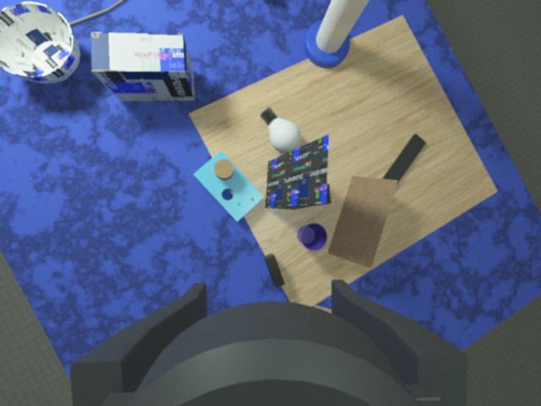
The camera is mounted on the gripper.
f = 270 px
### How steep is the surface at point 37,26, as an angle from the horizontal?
About 62 deg

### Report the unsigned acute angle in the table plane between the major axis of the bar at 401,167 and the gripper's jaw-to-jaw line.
About 51 deg

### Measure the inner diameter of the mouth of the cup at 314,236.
About 4.5 centimetres

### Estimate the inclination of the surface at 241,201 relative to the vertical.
About 87 deg

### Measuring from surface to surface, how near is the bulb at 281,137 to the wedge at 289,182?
About 1.2 centimetres

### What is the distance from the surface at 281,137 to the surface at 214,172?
About 13.2 centimetres

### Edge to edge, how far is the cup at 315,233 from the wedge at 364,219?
About 3.4 centimetres

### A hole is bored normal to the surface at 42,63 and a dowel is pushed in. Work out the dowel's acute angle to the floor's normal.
About 0 deg

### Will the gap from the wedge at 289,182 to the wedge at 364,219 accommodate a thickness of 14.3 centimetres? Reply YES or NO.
NO

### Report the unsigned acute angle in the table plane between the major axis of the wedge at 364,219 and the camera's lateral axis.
About 70 deg

